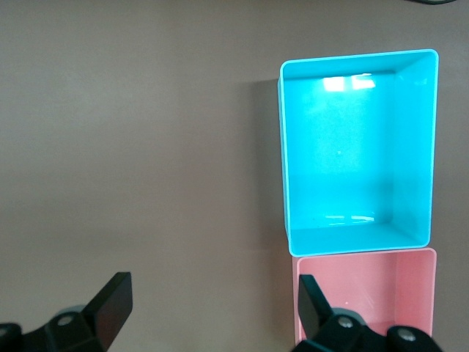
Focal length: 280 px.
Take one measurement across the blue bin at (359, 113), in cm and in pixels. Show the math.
True size ≈ 31.7 cm
Edge pixels: (357, 55), (367, 251)
Size in the image = √((367 - 357)² + (251 - 55)²) = 196 px
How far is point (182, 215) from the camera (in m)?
0.574
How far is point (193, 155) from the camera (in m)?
0.553
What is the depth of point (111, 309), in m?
0.124
